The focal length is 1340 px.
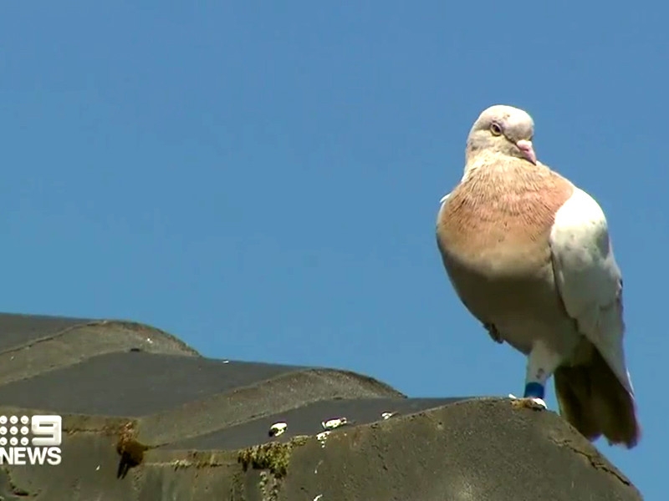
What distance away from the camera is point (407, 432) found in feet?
14.1

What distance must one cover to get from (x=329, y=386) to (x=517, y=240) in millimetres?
1221

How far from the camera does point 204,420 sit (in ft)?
16.0

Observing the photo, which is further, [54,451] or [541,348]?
[541,348]

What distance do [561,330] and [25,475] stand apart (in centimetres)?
270

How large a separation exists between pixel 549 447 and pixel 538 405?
0.15 meters

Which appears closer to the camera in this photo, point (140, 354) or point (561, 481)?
point (561, 481)

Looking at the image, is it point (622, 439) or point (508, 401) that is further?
point (622, 439)

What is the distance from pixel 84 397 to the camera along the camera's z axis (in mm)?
5227

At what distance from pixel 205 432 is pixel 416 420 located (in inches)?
33.9

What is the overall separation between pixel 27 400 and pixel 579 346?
8.94 feet

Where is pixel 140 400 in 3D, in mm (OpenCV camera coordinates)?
(-741, 572, 5105)

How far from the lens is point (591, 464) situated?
4738mm

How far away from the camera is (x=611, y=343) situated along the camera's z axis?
6.49m

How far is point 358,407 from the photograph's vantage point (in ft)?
15.8

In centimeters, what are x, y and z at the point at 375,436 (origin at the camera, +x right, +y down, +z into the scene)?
(13, 59, 422)

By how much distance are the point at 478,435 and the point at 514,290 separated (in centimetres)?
166

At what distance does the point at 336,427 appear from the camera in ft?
14.2

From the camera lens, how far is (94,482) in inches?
184

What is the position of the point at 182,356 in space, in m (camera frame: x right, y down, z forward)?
(-0.68, 0.48, 6.02)

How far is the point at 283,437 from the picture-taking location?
169 inches
